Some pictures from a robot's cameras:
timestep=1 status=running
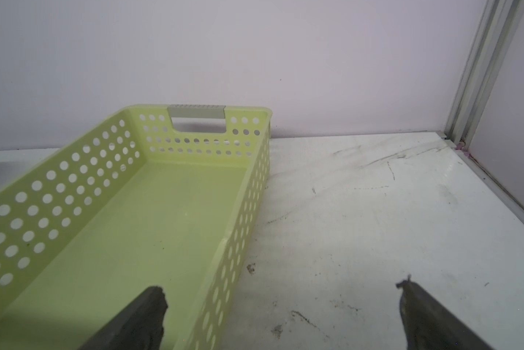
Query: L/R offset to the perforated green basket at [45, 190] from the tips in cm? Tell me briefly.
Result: 22.6 cm left or so.
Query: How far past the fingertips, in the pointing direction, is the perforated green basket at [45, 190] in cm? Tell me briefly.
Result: Close to 14.2 cm.
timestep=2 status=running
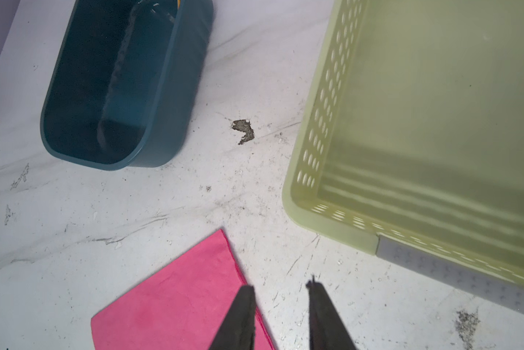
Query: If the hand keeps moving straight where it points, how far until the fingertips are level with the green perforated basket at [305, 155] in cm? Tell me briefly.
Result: Around 9.9 cm to go.
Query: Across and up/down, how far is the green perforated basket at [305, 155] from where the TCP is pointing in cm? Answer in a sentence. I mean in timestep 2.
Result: Shift it 2.2 cm right and 0.6 cm up.
